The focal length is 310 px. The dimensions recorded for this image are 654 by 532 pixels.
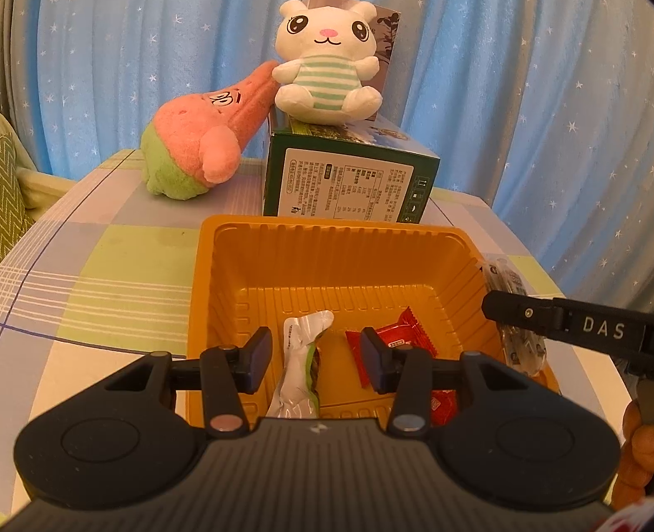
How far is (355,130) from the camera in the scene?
0.356 m

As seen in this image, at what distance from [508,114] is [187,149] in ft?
1.976

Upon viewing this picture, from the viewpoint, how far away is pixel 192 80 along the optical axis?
573mm

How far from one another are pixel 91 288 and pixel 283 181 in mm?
236

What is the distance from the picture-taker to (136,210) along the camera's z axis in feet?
1.157

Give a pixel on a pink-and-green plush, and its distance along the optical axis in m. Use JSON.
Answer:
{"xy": [201, 148], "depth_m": 0.336}

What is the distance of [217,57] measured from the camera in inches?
22.14

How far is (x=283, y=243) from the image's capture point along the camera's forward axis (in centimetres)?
27.5

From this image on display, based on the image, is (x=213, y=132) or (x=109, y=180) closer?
(x=213, y=132)

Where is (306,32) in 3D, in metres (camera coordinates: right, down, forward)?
(-0.021, -0.262, 0.278)

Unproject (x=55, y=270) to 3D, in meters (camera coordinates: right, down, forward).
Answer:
(-0.295, 0.007, 0.243)

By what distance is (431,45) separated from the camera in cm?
48.9

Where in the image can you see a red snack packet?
(403, 338)

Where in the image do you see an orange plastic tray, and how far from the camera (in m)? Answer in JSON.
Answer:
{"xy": [335, 244], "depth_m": 0.288}

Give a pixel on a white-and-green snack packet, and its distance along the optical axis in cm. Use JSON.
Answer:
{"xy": [303, 361], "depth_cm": 21.6}

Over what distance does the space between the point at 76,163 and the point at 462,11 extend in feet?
4.074

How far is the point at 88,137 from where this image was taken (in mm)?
730

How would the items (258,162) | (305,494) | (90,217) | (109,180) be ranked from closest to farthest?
1. (305,494)
2. (90,217)
3. (109,180)
4. (258,162)

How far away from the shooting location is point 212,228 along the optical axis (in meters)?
0.244

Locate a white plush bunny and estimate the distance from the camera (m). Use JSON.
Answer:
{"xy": [326, 65], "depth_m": 0.292}

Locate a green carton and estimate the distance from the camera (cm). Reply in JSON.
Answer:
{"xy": [347, 182], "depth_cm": 34.5}

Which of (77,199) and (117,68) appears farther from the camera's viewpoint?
(117,68)

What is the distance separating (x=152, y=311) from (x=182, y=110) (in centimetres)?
26.5
